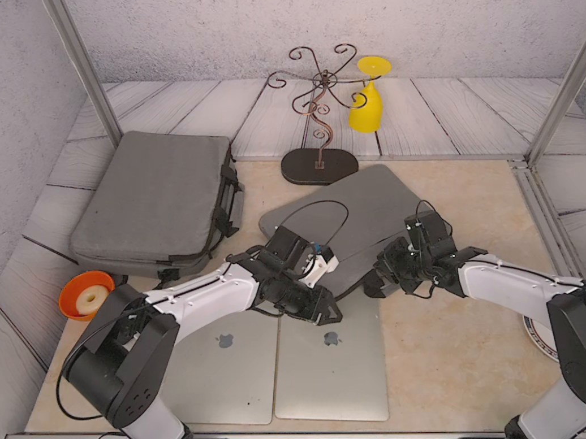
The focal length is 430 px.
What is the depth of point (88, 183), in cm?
106.2
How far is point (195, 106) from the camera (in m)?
1.14
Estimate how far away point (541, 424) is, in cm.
61.3
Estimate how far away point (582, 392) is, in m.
0.48
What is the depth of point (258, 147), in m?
1.25
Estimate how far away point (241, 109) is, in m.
1.15
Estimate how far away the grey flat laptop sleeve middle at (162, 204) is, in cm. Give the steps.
True size ≈ 34.7 cm
Edges: (89, 199), (235, 208)
Size in the image = √((235 - 89)² + (208 - 199)²) = 146 px
Distance = focal length × true size / size in the image = 430 × 34.7 / 146 = 102.2 cm
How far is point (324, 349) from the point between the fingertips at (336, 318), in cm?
8.3
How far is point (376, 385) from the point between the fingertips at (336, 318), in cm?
14.5
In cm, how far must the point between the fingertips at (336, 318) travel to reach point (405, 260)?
17.7
